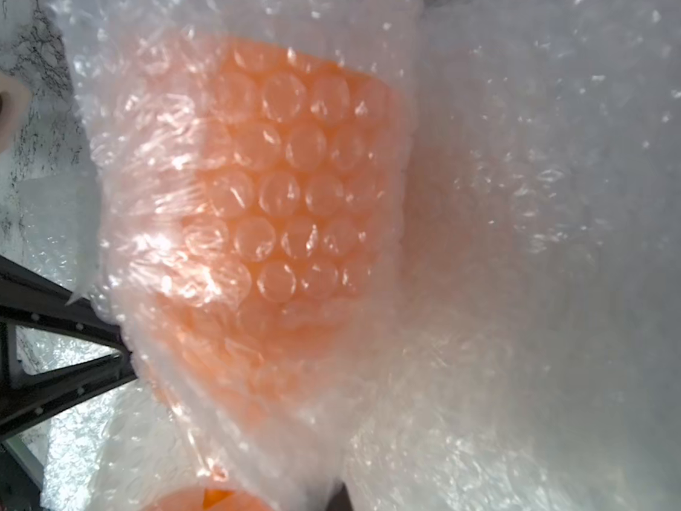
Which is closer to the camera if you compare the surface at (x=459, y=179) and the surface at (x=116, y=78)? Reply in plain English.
Out of the surface at (x=459, y=179) and the surface at (x=116, y=78), closest to the camera is the surface at (x=116, y=78).

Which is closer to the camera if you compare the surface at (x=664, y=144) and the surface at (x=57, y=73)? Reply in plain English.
Out of the surface at (x=664, y=144) and the surface at (x=57, y=73), closest to the camera is the surface at (x=664, y=144).

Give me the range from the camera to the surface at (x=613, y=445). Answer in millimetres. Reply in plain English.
The depth of the surface at (x=613, y=445) is 132 millimeters.

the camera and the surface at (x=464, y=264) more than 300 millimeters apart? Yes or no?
No.

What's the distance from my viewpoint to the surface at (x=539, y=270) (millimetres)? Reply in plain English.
The camera sees the surface at (x=539, y=270) at a depth of 143 millimeters.

